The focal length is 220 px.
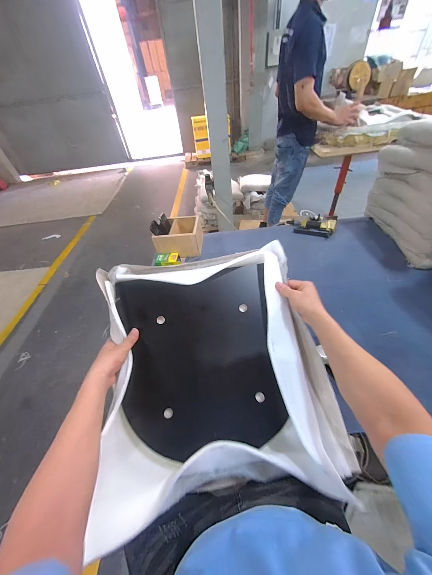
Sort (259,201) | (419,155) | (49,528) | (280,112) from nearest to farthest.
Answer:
(49,528) < (419,155) < (280,112) < (259,201)

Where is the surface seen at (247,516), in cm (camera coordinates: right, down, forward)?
(4.8, 35.3, 33.5)

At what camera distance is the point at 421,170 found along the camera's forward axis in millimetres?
801

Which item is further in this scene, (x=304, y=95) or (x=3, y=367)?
(x=3, y=367)

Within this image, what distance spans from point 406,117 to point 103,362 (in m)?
1.84

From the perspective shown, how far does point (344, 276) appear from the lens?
2.992 ft

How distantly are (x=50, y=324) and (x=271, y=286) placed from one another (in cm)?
200.7

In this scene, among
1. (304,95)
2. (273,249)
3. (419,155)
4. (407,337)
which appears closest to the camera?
(273,249)

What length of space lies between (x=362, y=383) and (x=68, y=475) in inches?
19.50

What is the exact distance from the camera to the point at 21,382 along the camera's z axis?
1.56 m

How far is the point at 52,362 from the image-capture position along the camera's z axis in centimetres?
165.9

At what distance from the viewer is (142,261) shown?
2663 millimetres

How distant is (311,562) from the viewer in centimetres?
22.5

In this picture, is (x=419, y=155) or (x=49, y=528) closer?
(x=49, y=528)

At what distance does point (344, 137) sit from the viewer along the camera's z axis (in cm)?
123.2

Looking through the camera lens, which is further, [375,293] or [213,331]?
[375,293]

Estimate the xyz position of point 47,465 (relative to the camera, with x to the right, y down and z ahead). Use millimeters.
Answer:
(-254, 268, 327)

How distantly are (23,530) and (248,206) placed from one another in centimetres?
249.3

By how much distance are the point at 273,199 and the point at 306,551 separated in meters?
1.66

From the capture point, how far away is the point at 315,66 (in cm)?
103.0

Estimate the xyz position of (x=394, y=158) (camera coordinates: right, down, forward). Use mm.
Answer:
(742, -538, 904)

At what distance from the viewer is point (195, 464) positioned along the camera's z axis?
1.509ft

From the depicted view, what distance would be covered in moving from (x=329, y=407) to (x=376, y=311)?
0.46m
